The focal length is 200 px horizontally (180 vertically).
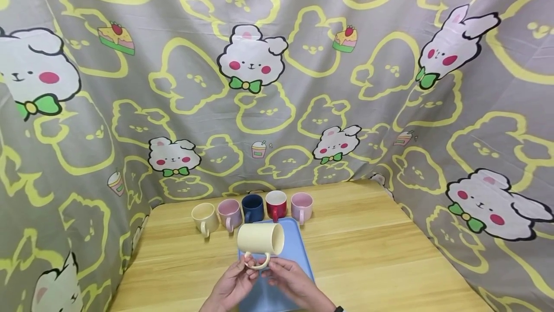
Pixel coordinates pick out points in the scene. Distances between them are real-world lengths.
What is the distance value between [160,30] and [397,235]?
981 mm

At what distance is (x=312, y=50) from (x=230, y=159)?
0.478m

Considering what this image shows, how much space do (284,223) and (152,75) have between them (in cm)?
67.2

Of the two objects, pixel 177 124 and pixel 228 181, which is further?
pixel 228 181

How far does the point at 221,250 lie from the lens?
69.0cm

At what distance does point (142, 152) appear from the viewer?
706 mm

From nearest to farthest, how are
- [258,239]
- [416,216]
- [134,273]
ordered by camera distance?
[258,239]
[134,273]
[416,216]

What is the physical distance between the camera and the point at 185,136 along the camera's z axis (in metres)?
0.680

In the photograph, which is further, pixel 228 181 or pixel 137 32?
pixel 228 181

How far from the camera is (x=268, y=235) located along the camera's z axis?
47.5cm

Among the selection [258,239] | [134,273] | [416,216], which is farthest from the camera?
[416,216]

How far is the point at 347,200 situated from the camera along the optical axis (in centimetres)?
84.0

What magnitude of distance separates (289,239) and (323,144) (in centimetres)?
41.0

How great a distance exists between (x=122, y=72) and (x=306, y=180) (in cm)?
76.0

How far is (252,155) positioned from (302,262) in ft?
1.383

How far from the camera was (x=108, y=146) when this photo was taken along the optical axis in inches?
21.68

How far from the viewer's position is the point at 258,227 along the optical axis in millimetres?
493

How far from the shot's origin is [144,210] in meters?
0.763

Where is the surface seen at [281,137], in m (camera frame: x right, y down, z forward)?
(0.035, -0.072, 0.740)

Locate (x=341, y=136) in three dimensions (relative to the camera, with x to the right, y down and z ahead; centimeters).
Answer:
(27.2, -8.2, 80.0)

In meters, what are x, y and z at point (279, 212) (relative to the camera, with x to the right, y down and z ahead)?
(0.027, 0.236, 0.755)

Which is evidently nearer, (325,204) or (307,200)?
(307,200)

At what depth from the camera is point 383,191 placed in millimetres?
880
